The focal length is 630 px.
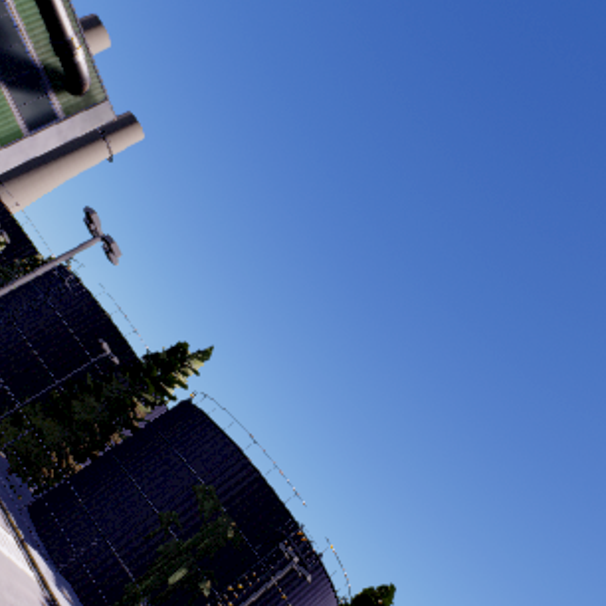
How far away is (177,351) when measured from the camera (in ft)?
158

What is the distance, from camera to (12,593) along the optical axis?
22.9 meters

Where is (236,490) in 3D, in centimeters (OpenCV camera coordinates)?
(-402, 1142, 3713)

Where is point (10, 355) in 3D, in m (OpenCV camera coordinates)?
(-22.40, 4.33, 48.88)

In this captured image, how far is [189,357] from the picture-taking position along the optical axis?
48418 millimetres

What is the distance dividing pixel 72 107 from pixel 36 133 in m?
2.11

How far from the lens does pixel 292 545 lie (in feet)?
121

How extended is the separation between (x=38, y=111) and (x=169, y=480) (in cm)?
2104

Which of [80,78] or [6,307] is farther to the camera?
[6,307]

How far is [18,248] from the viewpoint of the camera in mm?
64719

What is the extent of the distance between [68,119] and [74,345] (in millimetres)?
23291

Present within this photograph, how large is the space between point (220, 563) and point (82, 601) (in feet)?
25.3

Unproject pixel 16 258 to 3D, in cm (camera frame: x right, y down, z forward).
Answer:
(-2848, -397, 6461)

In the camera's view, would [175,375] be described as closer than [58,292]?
Yes

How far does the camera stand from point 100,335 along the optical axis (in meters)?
50.8

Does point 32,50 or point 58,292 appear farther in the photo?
point 58,292

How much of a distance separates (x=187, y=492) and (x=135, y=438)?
278 inches

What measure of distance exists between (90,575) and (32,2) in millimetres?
26842

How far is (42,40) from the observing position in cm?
2940

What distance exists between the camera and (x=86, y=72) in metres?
29.6

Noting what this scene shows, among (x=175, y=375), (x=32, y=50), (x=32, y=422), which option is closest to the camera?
(x=32, y=50)

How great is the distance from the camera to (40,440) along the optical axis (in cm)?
3894

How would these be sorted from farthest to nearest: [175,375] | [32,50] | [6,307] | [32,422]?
[6,307] > [175,375] > [32,422] > [32,50]
